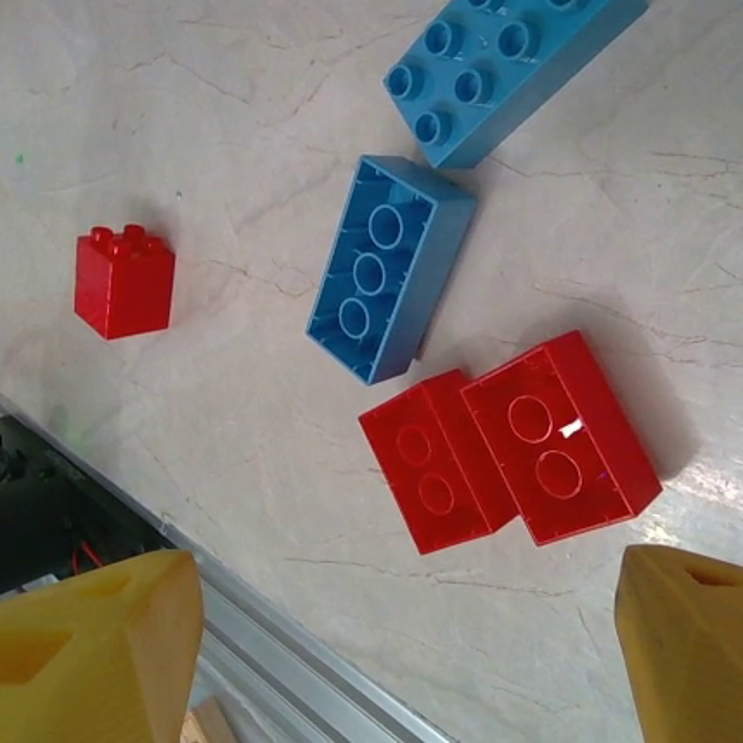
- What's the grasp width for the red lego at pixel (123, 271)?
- 42 millimeters
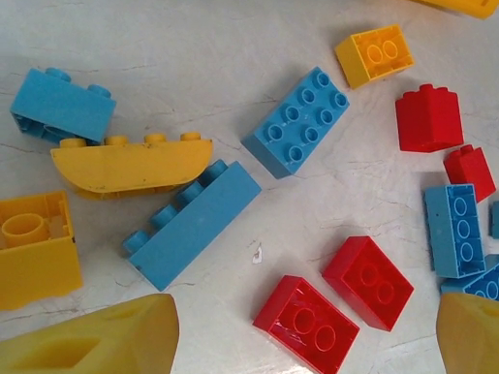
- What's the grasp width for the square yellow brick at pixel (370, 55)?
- 32 millimeters
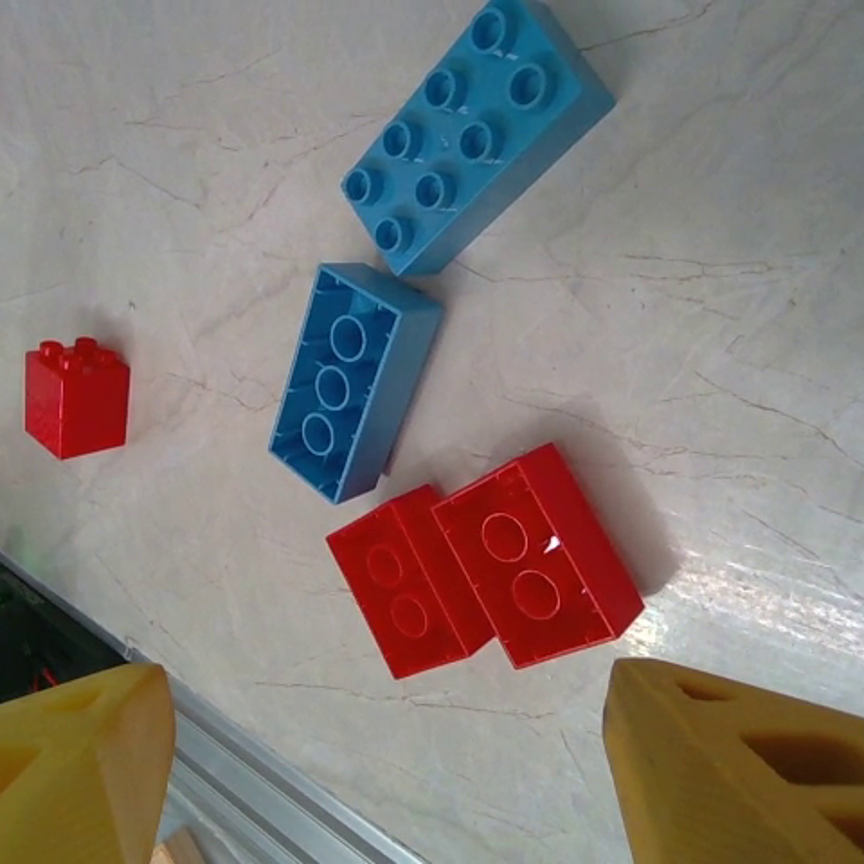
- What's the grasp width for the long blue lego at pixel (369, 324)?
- 37 millimeters
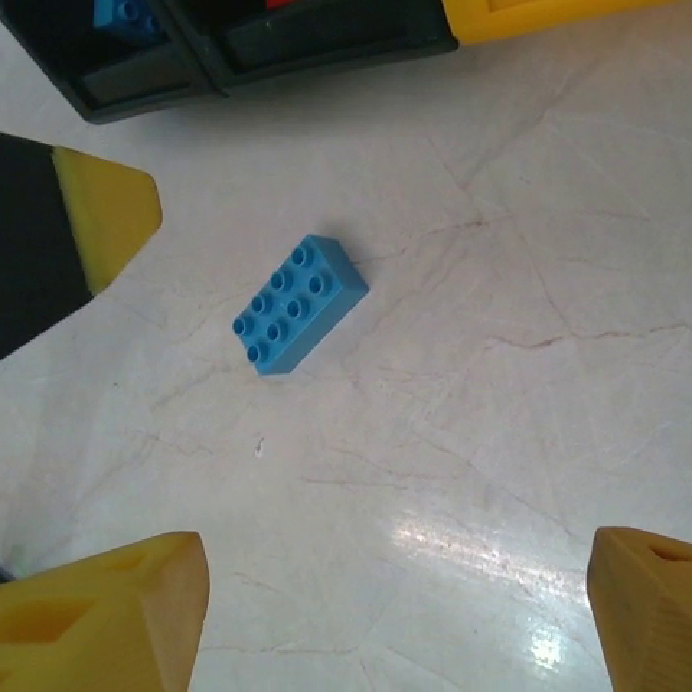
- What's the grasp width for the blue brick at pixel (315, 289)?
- 34 millimeters
